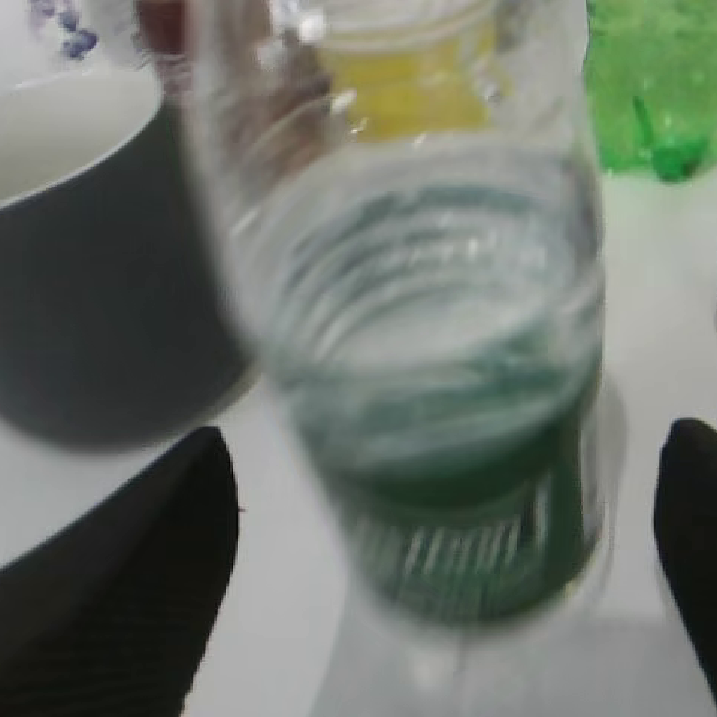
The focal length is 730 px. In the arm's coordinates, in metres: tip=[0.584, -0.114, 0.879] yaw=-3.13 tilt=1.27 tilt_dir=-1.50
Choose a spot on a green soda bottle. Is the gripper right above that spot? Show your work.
Green soda bottle: pixel (663, 59)
Going straight down, the gripper lands at: (489, 618)
Gap right in the image: about 0.072 m
Gap up in the image: about 0.157 m
Image right, in the arm's axes = (cos(yaw), sin(yaw)) = (cos(-3.13), sin(-3.13)) = (-1.000, -0.012)
Image up, in the arm's axes = (-sin(yaw), cos(yaw)) = (0.012, -1.000)
Move = gap right * image right + gap up * image up = 0.072 * (-1.000, -0.012) + 0.157 * (0.012, -1.000) = (-0.070, -0.158) m
New position = tip + move = (0.584, -0.114) + (-0.070, -0.158) = (0.514, -0.272) m
Length of the move = sqrt((-0.070)^2 + (-0.158)^2) = 0.173 m
Lined up (within 0.02 m)? 0.173 >= 0.02, so no
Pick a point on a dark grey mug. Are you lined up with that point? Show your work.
Dark grey mug: pixel (105, 347)
Going straight down, the gripper lands at: (489, 618)
Gap right in the image: about -0.091 m
Gap up in the image: about 0.067 m
Image right, in the arm's axes = (cos(yaw), sin(yaw)) = (cos(-3.13), sin(-3.13)) = (-1.000, -0.012)
Image up, in the arm's axes = (-sin(yaw), cos(yaw)) = (0.012, -1.000)
Move = gap right * image right + gap up * image up = -0.091 * (-1.000, -0.012) + 0.067 * (0.012, -1.000) = (0.092, -0.066) m
New position = tip + move = (0.584, -0.114) + (0.092, -0.066) = (0.676, -0.180) m
Length of the move = sqrt(0.092^2 + (-0.066)^2) = 0.113 m
Lined up (within 0.02 m)? 0.113 >= 0.02, so no
